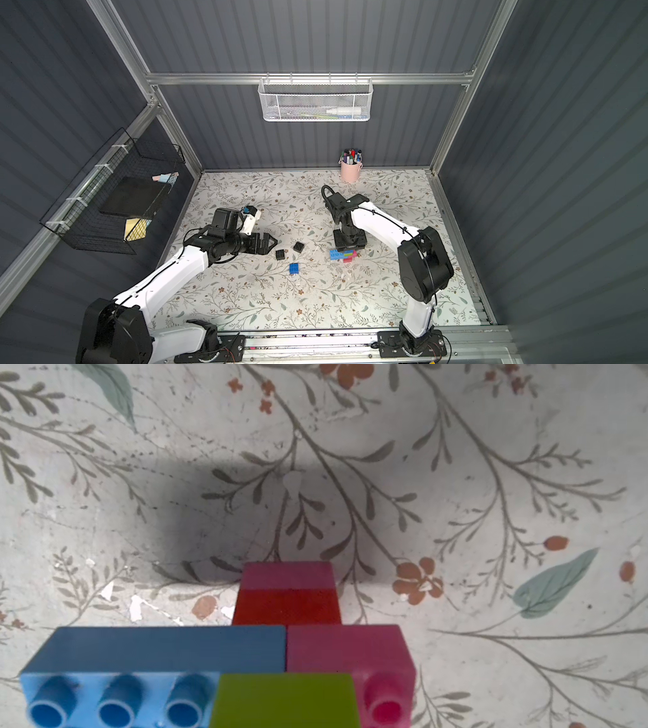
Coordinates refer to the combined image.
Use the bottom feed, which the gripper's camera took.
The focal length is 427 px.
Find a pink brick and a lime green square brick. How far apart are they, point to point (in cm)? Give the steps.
Pink brick: pixel (383, 685), depth ≈ 10.2 cm
Lime green square brick: pixel (284, 707), depth ≈ 9.1 cm
Offset in the image plane ≈ 2.3 cm
Depth offset = 10.2 - 9.1 = 1.1 cm
Total distance = √(offset in the image plane² + depth offset²) = √(2.3² + 1.1²) = 2.5 cm
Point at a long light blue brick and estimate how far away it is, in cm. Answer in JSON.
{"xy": [121, 698], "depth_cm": 10.0}
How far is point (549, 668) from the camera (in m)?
0.176
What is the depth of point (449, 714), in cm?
18.5
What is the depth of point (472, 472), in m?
0.142
